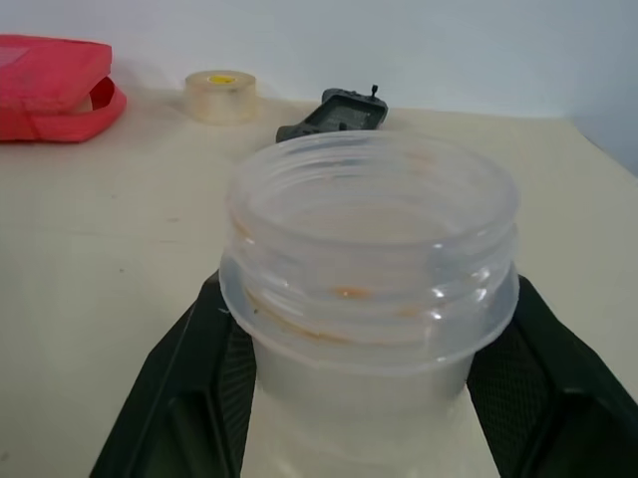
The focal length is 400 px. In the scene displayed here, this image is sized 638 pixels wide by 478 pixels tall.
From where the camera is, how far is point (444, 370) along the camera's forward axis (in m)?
0.066

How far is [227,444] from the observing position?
64 mm

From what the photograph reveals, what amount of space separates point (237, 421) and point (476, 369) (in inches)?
1.82

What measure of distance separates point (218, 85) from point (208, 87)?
0.048ft

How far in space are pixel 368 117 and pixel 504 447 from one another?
0.547 m

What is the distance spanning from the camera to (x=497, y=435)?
7.1 centimetres

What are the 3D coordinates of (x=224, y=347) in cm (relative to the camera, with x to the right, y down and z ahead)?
(-1.3, 1.7, 6.1)

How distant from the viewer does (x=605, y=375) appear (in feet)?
0.200

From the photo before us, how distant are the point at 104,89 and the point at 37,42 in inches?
6.45

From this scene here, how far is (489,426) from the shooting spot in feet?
0.239

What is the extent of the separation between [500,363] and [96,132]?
54.5 centimetres

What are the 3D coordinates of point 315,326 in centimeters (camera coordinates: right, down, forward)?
(0.1, 1.4, 6.4)

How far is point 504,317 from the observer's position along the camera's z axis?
6.8 cm

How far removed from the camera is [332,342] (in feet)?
0.207

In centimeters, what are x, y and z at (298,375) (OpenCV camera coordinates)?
(-0.2, 2.3, 6.7)

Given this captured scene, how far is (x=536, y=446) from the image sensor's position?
63mm

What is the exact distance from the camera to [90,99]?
0.483 m

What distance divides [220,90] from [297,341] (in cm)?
56.8
